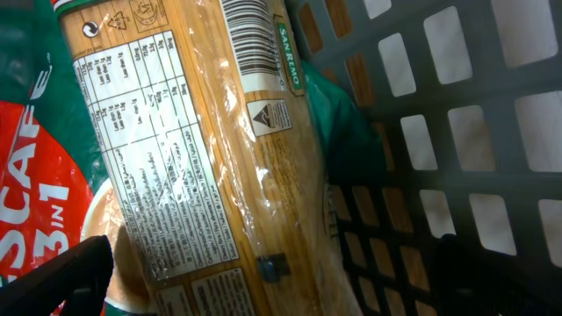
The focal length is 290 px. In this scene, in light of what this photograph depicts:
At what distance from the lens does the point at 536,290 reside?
2.41 inches

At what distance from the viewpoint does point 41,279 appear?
0.066 metres

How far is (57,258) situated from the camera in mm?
76

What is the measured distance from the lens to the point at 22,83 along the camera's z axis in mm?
135

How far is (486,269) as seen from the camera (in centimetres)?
7.1

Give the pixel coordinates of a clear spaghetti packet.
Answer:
(202, 150)

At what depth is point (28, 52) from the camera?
13.6 centimetres

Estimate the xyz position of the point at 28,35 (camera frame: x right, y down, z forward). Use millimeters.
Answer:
(-120, -58, 135)

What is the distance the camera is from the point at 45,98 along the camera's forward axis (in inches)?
5.12

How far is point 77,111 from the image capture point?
0.127 m

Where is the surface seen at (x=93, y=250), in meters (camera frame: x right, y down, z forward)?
(-0.055, 0.028, 0.084)

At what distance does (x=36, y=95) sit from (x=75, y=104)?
22mm
